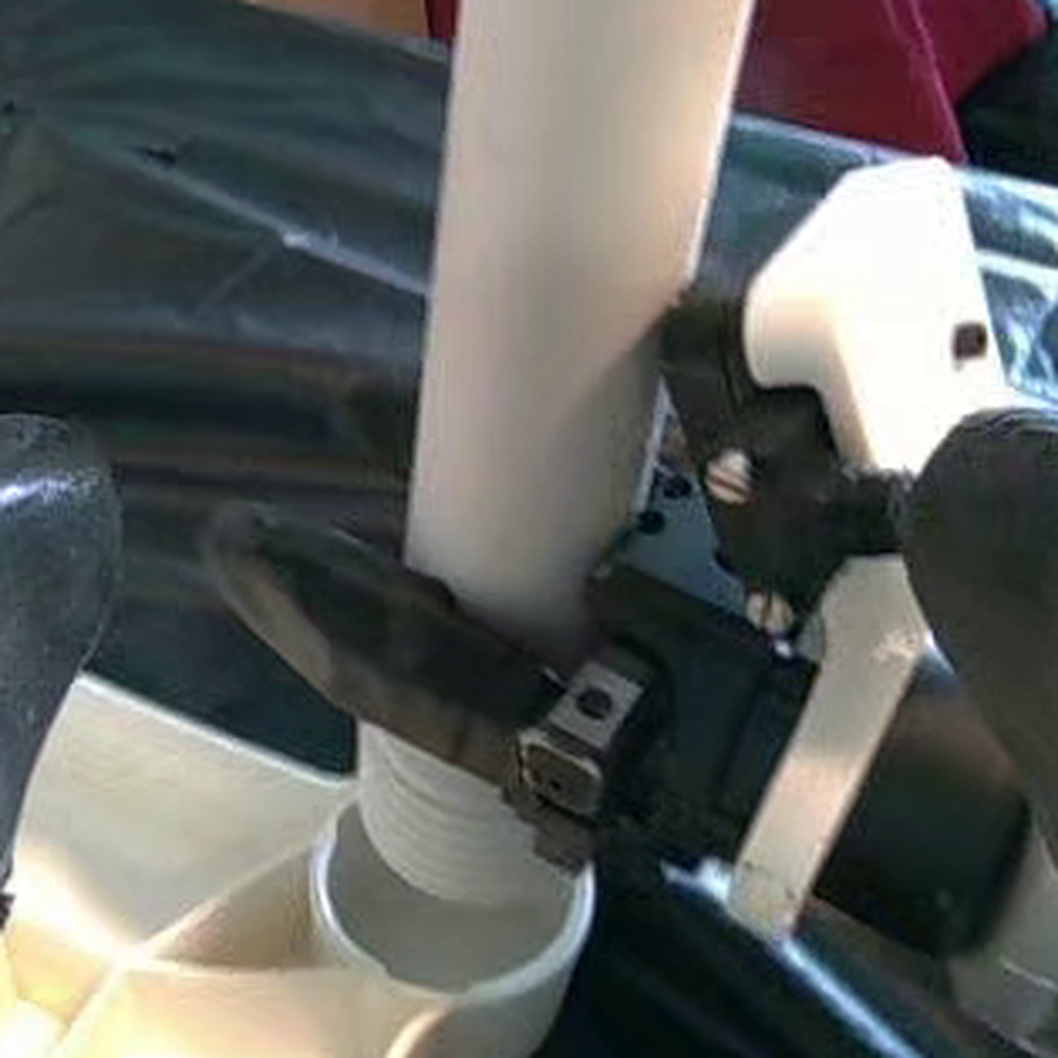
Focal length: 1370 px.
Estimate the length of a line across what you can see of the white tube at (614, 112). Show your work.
Real size ≈ 3.8 cm
Opposite edges: (454, 78), (718, 134)
Size in the image = sqrt((718 - 454)^2 + (134 - 78)^2) = 270 px
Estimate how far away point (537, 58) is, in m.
0.184
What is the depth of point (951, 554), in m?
0.095
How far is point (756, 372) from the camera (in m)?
0.195
